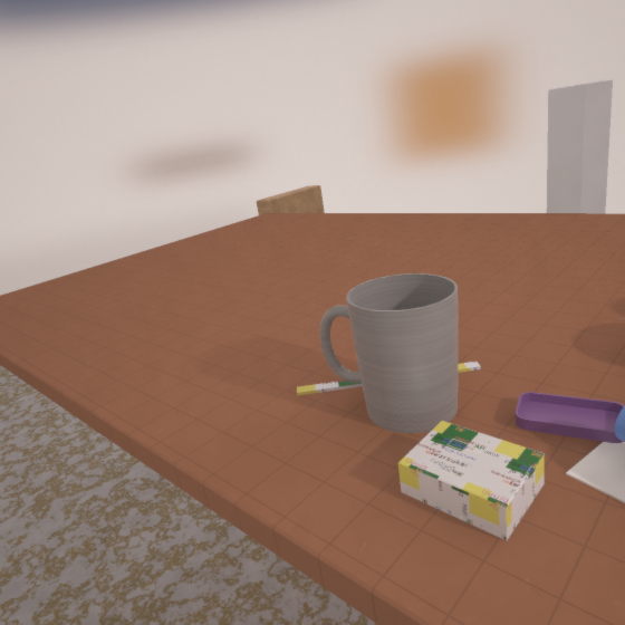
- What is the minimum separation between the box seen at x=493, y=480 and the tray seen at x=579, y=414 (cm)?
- 5 cm
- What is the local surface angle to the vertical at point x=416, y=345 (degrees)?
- 2°
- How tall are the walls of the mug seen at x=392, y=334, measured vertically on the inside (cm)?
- 11 cm
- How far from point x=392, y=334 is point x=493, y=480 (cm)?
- 12 cm
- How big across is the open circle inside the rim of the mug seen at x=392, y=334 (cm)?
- 9 cm
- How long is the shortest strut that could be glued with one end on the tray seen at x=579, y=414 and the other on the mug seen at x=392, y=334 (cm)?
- 5 cm
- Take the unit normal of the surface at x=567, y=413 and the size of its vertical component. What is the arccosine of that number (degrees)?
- 0°
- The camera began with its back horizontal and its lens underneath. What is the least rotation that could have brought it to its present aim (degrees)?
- 69°
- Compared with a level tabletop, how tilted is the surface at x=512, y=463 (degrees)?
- 0°
